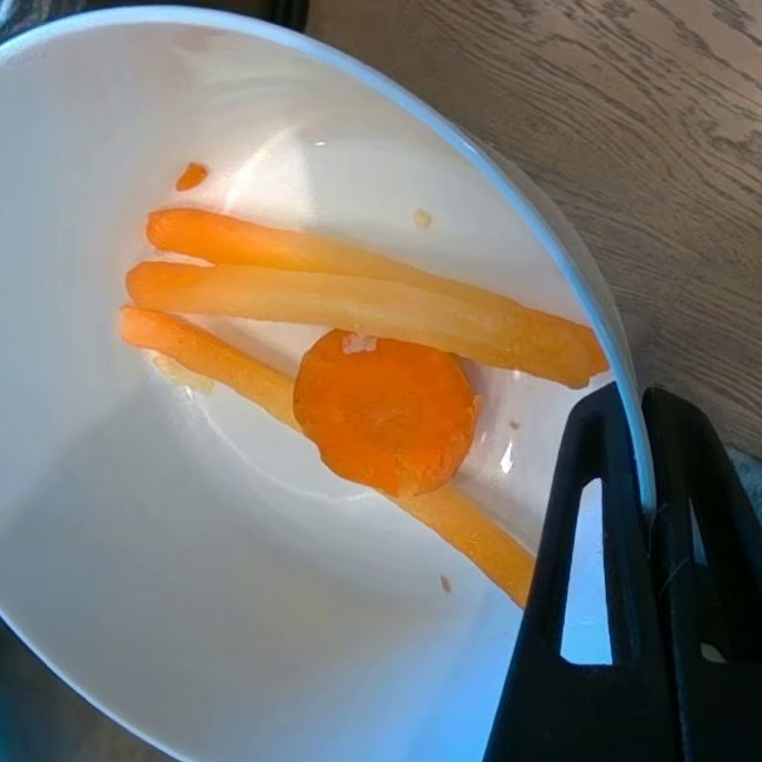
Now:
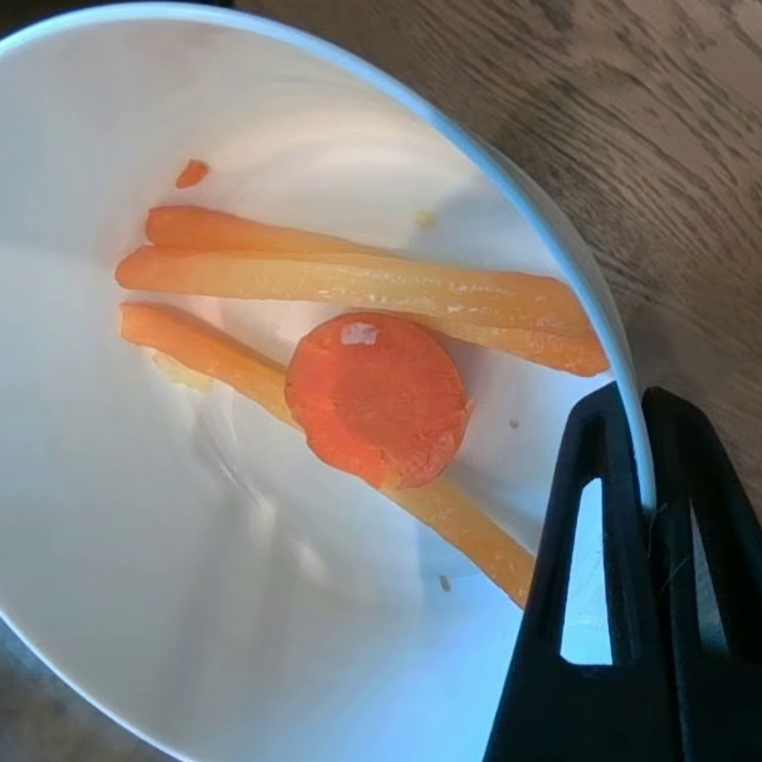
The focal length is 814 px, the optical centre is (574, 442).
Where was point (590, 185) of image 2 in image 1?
[558, 130]
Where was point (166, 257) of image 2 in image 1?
moved
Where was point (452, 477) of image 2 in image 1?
moved
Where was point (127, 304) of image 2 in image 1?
moved
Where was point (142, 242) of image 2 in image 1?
moved
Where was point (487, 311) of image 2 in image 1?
moved
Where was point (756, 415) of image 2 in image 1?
[715, 316]
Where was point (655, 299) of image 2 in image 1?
[619, 220]
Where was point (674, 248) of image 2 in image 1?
[627, 174]
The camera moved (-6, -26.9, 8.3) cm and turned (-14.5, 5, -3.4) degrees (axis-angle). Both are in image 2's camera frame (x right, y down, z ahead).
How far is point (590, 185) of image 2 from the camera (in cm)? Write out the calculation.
Match in image 1: (558, 130)
Lens distortion: small
Corrected for the turn = (558, 130) rotated by (14.5, -5, 3.4) degrees = (507, -143)
Shift in y = -143 - 185 = -328 px
Pixels from centre = -143 - 442 = -585 px
Depth = (focal length * move down - pixels from centre * move ahead) / shift = (814 * (-26.9) - (-585) * 8.3) / (-328) = (-21896.6 - (-4855.5)) / (-328) = -17041.1 / (-328) = 52.0 cm
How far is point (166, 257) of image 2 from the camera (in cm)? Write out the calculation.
Match in image 1: it moved, so can't triangulate
Depth by eye: about 13.7 cm
